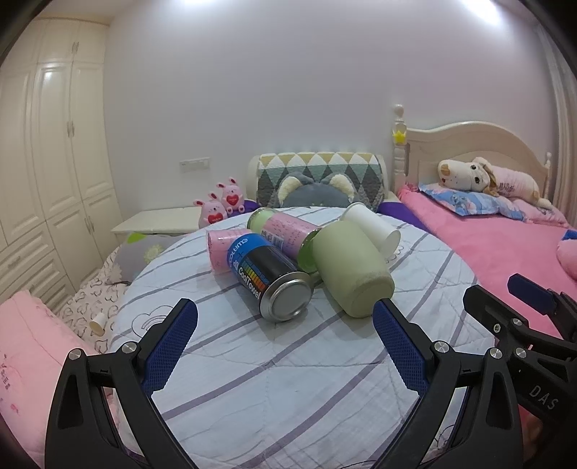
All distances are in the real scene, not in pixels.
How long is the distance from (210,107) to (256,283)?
133.5 cm

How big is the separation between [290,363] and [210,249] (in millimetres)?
175

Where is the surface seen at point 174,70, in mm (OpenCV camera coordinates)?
(-732, -1117, 1044)

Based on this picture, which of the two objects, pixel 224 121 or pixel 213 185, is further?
pixel 213 185

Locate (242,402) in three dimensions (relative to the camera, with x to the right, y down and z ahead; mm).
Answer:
(-33, 132, 140)

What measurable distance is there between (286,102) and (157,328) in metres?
1.288

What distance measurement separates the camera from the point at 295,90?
1.048 meters

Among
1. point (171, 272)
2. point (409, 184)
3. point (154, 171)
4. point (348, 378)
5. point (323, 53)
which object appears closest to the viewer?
point (348, 378)

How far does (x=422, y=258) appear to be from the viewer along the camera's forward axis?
30.1 centimetres

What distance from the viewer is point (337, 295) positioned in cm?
22.1

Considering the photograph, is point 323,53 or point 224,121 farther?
point 224,121

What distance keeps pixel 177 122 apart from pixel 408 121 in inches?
57.13

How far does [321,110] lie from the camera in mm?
1084

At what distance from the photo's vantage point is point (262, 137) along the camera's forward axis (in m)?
1.209

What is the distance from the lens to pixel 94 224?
1.334 meters

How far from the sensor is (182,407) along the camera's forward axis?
12.8 centimetres

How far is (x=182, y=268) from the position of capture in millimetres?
328
